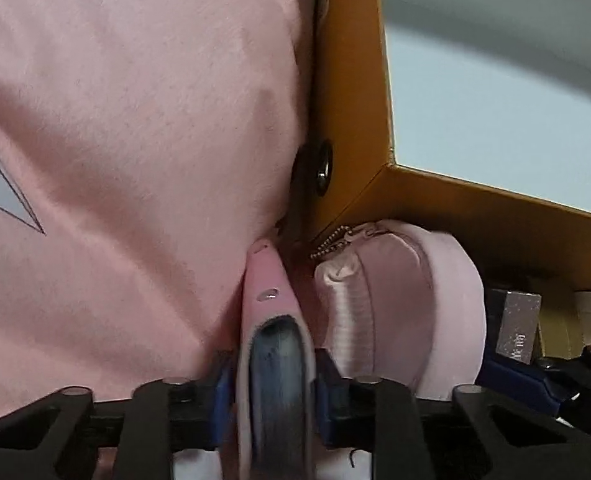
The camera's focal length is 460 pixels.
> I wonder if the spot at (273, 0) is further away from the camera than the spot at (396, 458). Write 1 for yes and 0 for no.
1
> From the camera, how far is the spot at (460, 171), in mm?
294 mm
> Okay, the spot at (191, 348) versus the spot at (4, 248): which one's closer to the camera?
The spot at (4, 248)
